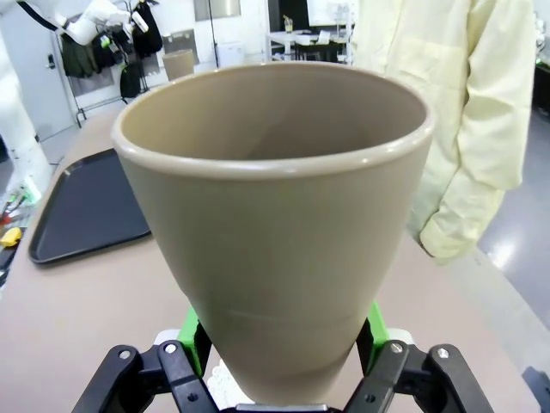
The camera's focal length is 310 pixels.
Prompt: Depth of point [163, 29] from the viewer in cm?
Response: ~322.4 cm

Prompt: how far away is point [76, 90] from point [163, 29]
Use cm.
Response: ~138.5 cm

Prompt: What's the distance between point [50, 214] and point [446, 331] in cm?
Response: ~64.0 cm

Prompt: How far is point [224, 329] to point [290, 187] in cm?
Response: ~5.7 cm

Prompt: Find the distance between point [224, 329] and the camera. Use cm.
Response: ~8.7 cm

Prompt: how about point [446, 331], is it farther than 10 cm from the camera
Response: yes

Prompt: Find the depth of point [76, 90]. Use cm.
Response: ~324.8 cm

